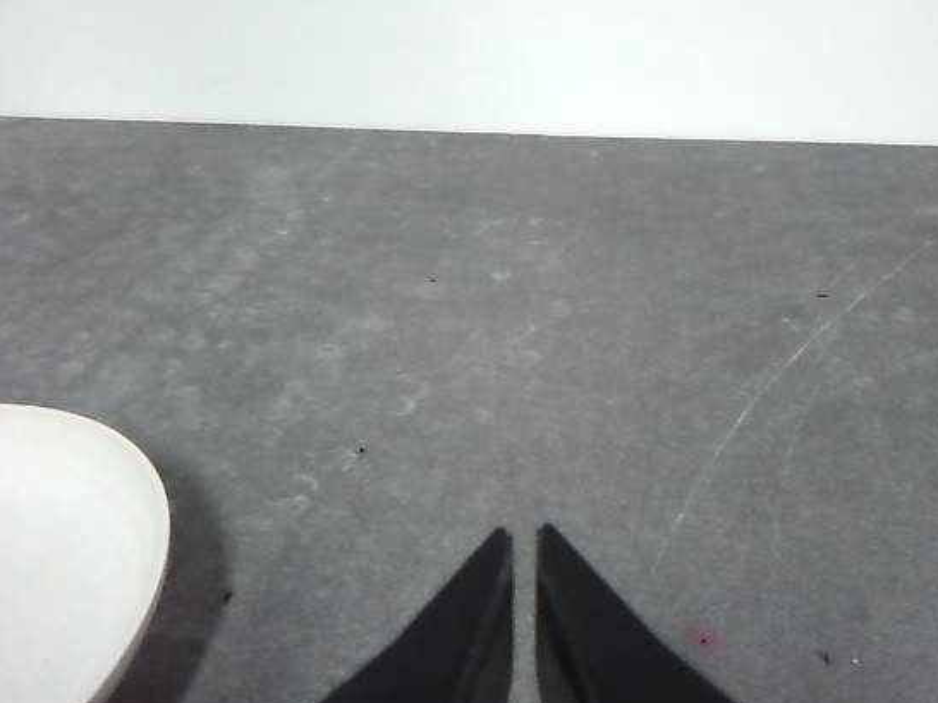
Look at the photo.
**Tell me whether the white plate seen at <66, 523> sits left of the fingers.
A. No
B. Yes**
B

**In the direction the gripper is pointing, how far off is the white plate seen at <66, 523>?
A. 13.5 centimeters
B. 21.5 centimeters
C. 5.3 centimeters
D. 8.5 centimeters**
A

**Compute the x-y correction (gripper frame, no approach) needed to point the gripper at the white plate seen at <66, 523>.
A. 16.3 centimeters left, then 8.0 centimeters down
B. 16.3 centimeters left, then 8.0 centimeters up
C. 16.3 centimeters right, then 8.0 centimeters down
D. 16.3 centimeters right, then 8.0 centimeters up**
A

